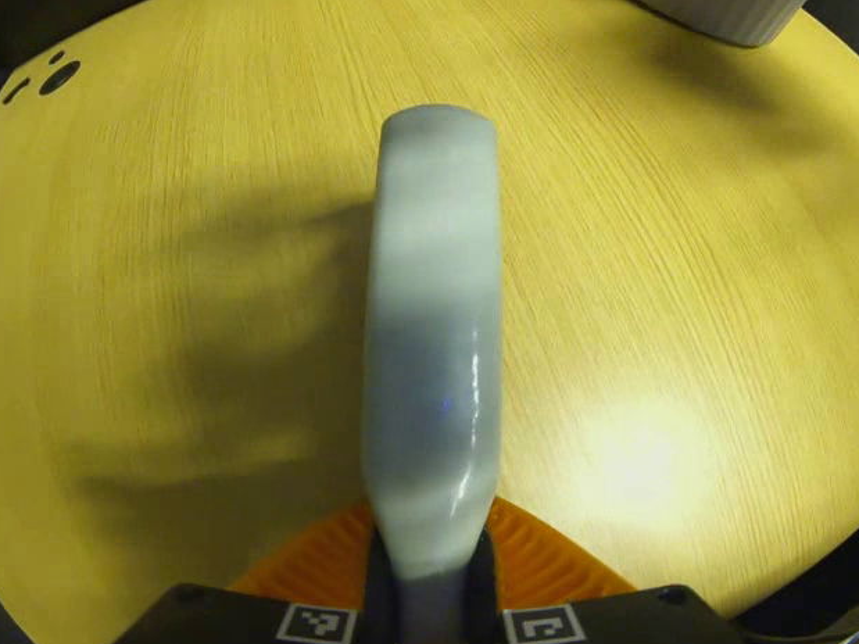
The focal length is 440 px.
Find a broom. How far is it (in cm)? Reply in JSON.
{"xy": [433, 329], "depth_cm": 10.9}
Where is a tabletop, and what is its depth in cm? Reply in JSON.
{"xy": [163, 343], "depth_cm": 18.6}
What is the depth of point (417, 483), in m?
0.100
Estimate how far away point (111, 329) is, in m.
0.188
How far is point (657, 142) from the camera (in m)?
0.211
